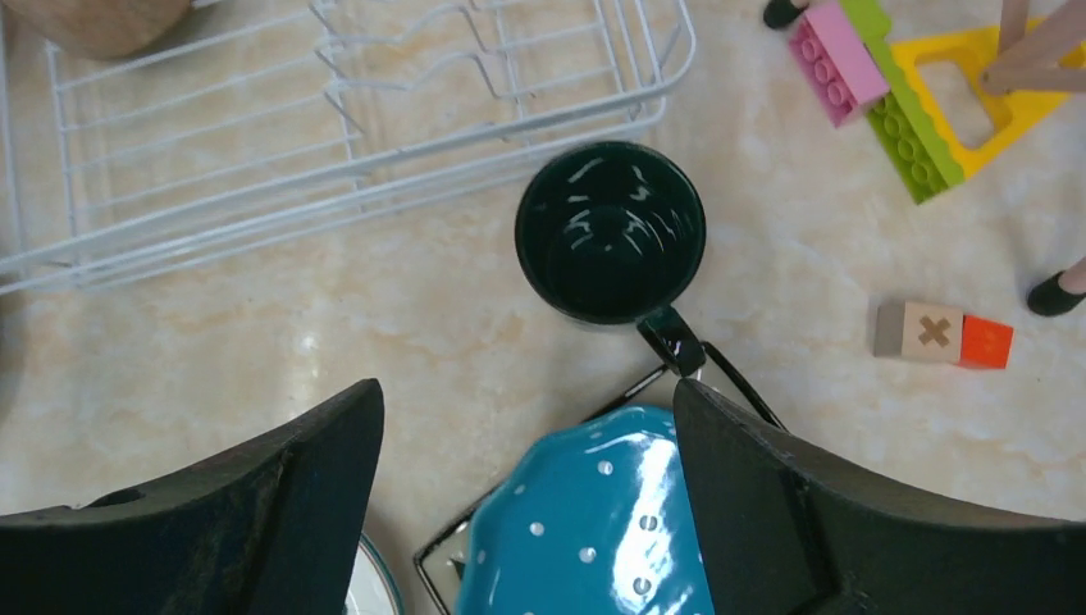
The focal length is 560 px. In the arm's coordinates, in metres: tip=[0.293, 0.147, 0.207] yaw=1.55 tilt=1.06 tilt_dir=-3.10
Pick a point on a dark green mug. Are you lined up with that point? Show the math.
Dark green mug: at (608, 214)
Going straight down, the gripper lands at: (567, 405)
Offset right in the image: about 0.027 m
Offset up in the image: about 0.113 m
Image right, in the arm's axes = (cos(yaw), sin(yaw)) = (cos(1.55), sin(1.55)) = (0.021, 1.000)
Image up, in the arm's axes = (-sin(yaw), cos(yaw)) = (-1.000, 0.021)
Move = offset right * image right + offset up * image up = 0.027 * (0.021, 1.000) + 0.113 * (-1.000, 0.021) = (-0.112, 0.029) m
Target = tip + move = (0.293, 0.147) + (-0.112, 0.029) = (0.181, 0.176) m
Distance to move = sqrt((-0.112)^2 + 0.029^2) = 0.116 m
Lined up (within 0.02 m)? 0.116 >= 0.02, so no
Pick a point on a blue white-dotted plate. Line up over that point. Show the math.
Blue white-dotted plate: at (582, 543)
Going straight down, the gripper lands at: (567, 405)
Offset right in the image: about 0.010 m
Offset up in the image: about -0.074 m
Image right, in the arm's axes = (cos(yaw), sin(yaw)) = (cos(1.55), sin(1.55)) = (0.021, 1.000)
Image up, in the arm's axes = (-sin(yaw), cos(yaw)) = (-1.000, 0.021)
Move = offset right * image right + offset up * image up = 0.010 * (0.021, 1.000) + (-0.074) * (-1.000, 0.021) = (0.074, 0.008) m
Target = tip + move = (0.293, 0.147) + (0.074, 0.008) = (0.367, 0.155) m
Distance to move = sqrt(0.074^2 + 0.008^2) = 0.074 m
Lined up already (within 0.02 m)? 0.074 >= 0.02, so no
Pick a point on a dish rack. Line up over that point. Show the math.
Dish rack: at (322, 114)
Going straight down, the gripper lands at: (567, 405)
Offset right in the image: about -0.164 m
Offset up in the image: about 0.193 m
Image right, in the arm's axes = (cos(yaw), sin(yaw)) = (cos(1.55), sin(1.55)) = (0.021, 1.000)
Image up, in the arm's axes = (-sin(yaw), cos(yaw)) = (-1.000, 0.021)
Move = offset right * image right + offset up * image up = -0.164 * (0.021, 1.000) + 0.193 * (-1.000, 0.021) = (-0.196, -0.160) m
Target = tip + move = (0.293, 0.147) + (-0.196, -0.160) = (0.097, -0.013) m
Distance to move = sqrt((-0.196)^2 + (-0.160)^2) = 0.253 m
Lined up already (within 0.02 m)? 0.253 >= 0.02, so no
